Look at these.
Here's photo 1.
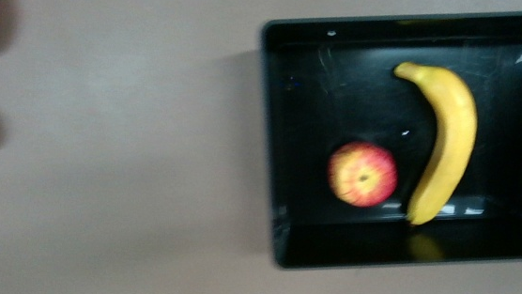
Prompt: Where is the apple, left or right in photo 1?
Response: right

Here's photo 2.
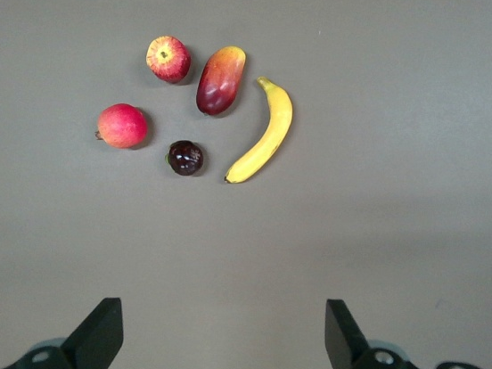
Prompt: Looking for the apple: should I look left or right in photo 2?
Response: left

